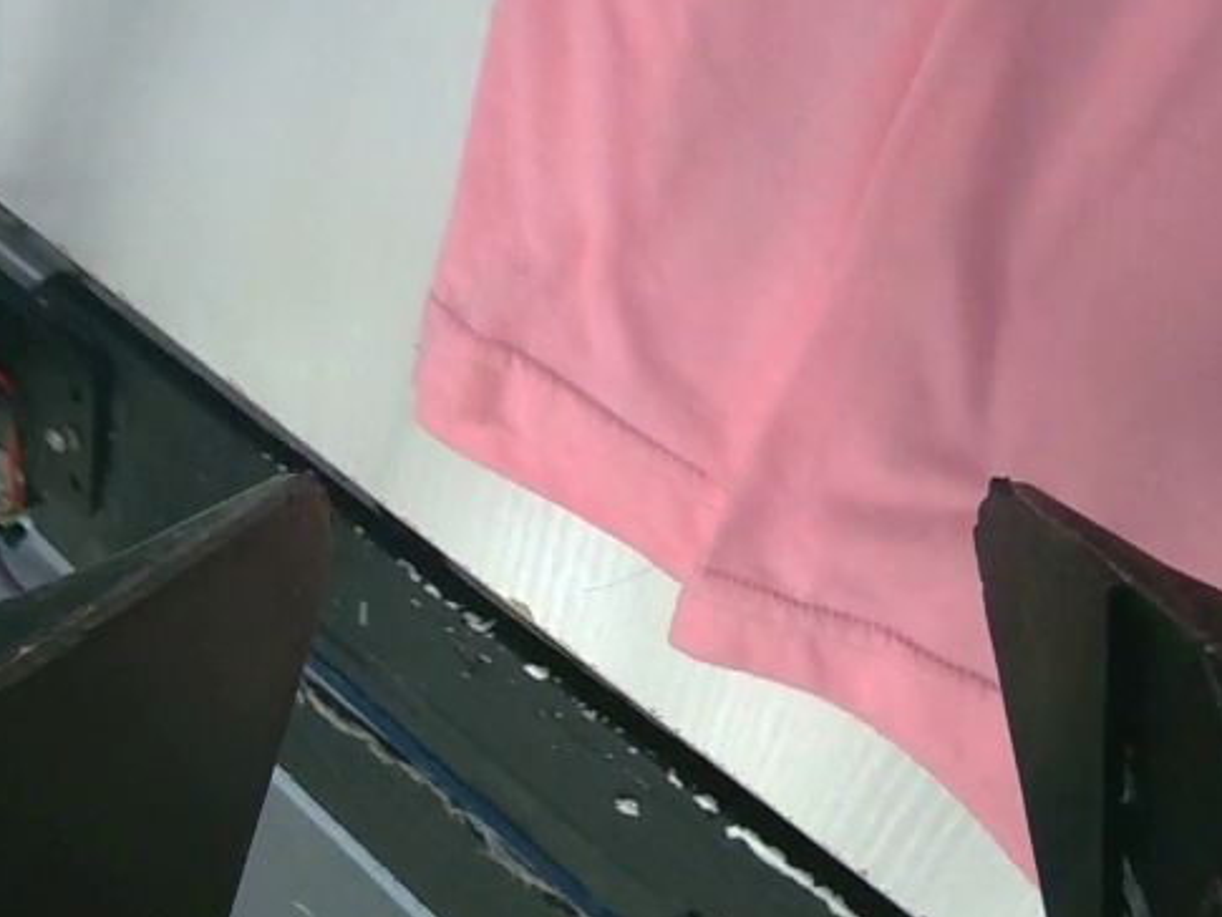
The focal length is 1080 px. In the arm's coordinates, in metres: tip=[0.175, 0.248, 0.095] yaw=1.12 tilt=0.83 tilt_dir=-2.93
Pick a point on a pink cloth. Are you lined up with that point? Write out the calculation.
Pink cloth: pixel (1119, 139)
Where the gripper would land if lowered vertically: (878, 379)
Error right in the image ≈ 0.041 m
Error up in the image ≈ 0.046 m
Image right, in the arm's axes = (cos(yaw), sin(yaw)) = (cos(1.12), sin(1.12)) = (0.436, 0.900)
Image up, in the arm's axes = (-sin(yaw), cos(yaw)) = (-0.900, 0.436)
Move = error right × image right + error up × image up = 0.041 × (0.436, 0.900) + 0.046 × (-0.900, 0.436) = (-0.024, 0.057) m
New position = tip + move = (0.175, 0.248) + (-0.024, 0.057) = (0.151, 0.305) m
Distance to move = √((-0.024)² + 0.057²) = 0.062 m
Lined up (within 0.02 m)? 0.062 ≥ 0.02, so no
